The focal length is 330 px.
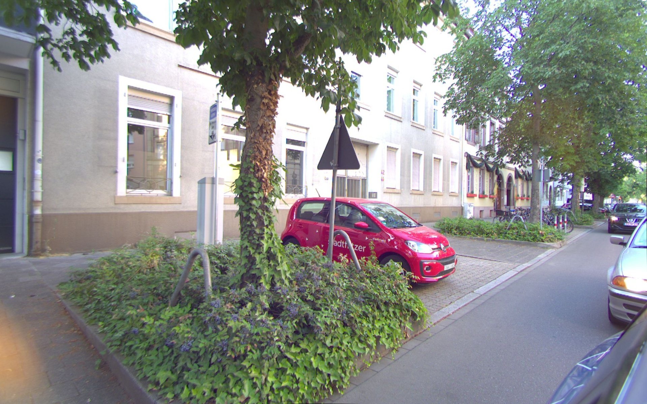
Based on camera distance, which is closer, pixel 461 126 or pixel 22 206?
pixel 22 206

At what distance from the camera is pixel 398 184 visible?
1646cm

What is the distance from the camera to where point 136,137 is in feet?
50.9

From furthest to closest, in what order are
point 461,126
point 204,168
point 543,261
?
point 204,168
point 461,126
point 543,261

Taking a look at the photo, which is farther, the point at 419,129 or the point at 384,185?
the point at 419,129

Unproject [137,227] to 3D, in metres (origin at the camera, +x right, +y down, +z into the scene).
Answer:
(-4.25, 0.65, 7.83)

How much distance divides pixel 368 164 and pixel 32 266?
40.8ft

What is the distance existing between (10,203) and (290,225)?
222 inches

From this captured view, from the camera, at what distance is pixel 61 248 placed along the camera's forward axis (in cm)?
679

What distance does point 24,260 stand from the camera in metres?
6.16

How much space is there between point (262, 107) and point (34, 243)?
241 inches

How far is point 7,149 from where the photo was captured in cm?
669

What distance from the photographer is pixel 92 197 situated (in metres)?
7.24

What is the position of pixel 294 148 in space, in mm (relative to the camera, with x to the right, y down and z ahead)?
(-872, -1678, 11684)

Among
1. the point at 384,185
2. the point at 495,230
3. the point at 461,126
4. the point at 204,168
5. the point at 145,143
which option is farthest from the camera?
the point at 204,168

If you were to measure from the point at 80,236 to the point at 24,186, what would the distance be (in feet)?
4.58

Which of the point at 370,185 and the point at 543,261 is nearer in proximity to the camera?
the point at 543,261

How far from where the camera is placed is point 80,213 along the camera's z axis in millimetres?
7042

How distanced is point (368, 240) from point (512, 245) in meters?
7.55

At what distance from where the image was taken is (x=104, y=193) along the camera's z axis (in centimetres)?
740

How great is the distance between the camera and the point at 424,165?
18.3 m

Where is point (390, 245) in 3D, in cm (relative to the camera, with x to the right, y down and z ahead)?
(117, 76, 553)

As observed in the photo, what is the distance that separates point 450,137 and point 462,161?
2.31m
